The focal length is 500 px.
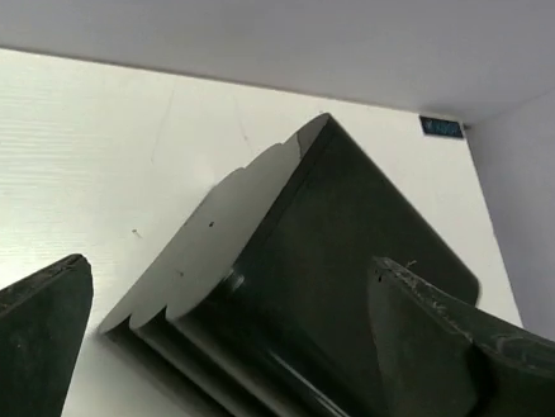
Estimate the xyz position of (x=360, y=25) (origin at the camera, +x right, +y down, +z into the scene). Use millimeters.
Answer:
(82, -183, 503)

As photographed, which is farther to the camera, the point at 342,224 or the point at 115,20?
the point at 115,20

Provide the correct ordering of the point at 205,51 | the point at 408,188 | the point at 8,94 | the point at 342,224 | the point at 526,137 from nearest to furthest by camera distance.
the point at 342,224 → the point at 8,94 → the point at 205,51 → the point at 408,188 → the point at 526,137

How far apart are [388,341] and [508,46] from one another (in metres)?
0.593

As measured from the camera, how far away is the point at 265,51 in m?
0.511

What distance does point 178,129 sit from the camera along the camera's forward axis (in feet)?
1.639

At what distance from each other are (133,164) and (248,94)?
0.177 m

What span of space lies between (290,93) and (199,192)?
19.7 cm

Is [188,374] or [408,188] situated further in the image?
[408,188]

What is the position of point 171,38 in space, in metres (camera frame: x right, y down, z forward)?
(-0.098, -0.157, 0.455)

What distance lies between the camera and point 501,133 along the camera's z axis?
84.3cm

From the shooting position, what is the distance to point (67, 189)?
413 mm

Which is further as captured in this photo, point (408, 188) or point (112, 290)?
point (408, 188)

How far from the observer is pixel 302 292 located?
0.291m

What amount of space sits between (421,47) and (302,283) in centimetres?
38.9

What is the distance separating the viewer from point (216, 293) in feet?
0.867

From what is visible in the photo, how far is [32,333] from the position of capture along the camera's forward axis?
0.106 m

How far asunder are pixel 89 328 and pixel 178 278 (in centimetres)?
11.3

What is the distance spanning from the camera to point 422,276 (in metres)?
0.361

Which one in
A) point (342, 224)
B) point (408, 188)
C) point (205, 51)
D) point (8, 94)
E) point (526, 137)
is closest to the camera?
point (342, 224)

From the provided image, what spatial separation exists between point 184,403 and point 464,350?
38.1 cm

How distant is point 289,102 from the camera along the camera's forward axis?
0.607 metres

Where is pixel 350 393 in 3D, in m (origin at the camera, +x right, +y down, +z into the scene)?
(0.042, 0.109, 0.294)
